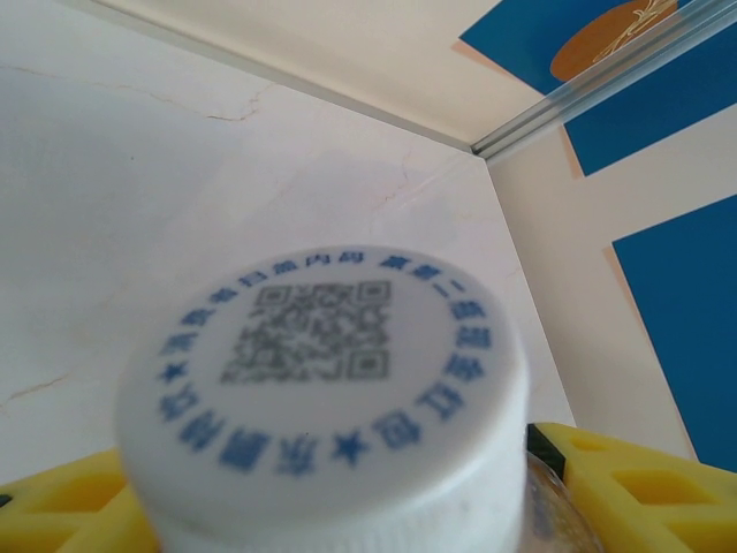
[request] Point (319, 114) and point (569, 196): which of them is farther from the lens?
[reply] point (569, 196)
[request] Point (61, 303) and point (665, 514): which of them is farther from the lens?
[reply] point (61, 303)
[request] Point (600, 361) and point (714, 319): which of them is farther from the lens?
[reply] point (600, 361)
[request] Checking: how far is point (539, 91) from my camera right now?
[reply] 68.9 cm
[request] what is distance between point (539, 91) and point (61, 303)
[reply] 68.2 cm
